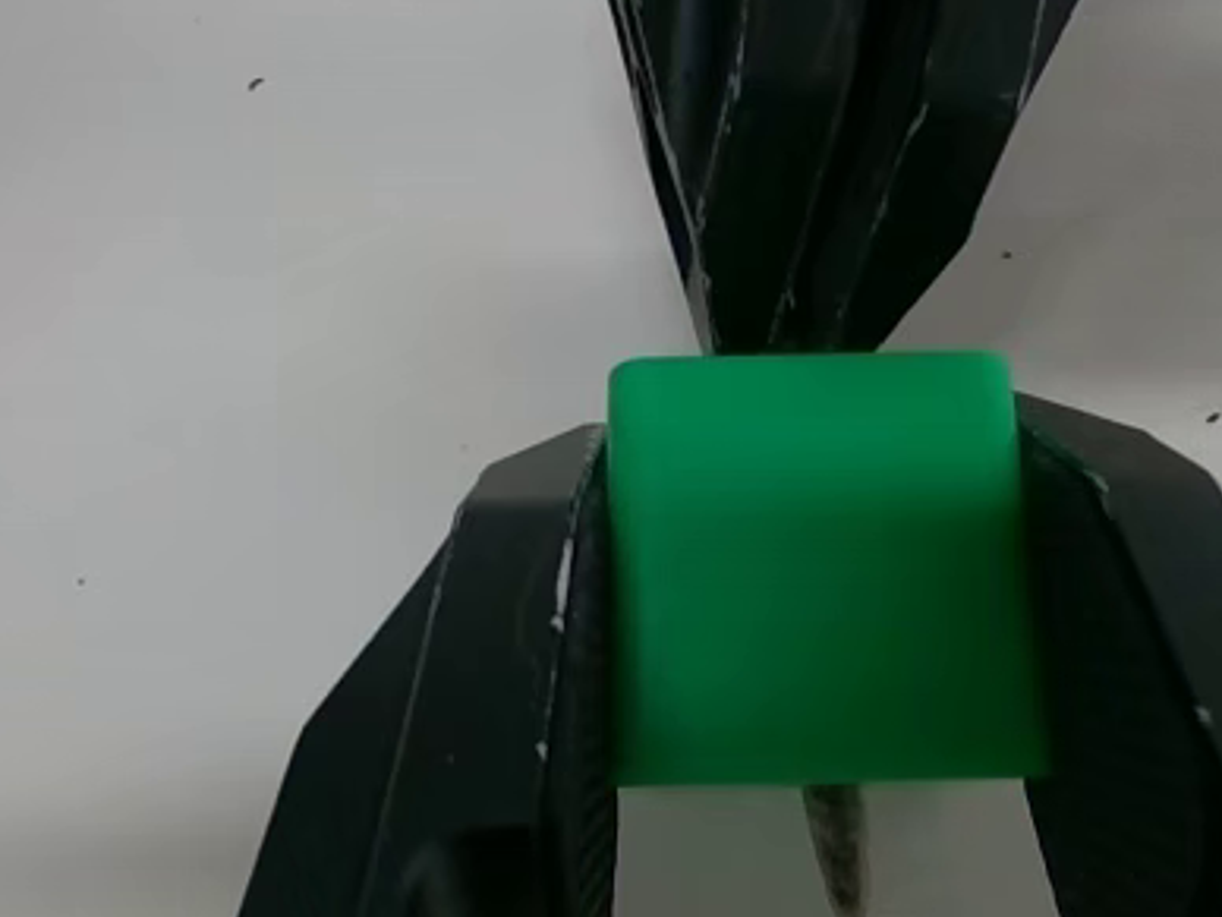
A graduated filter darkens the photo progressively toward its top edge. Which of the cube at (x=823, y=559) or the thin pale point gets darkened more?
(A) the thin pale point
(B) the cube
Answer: (B)
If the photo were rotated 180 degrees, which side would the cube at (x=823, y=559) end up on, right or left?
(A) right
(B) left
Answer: (B)
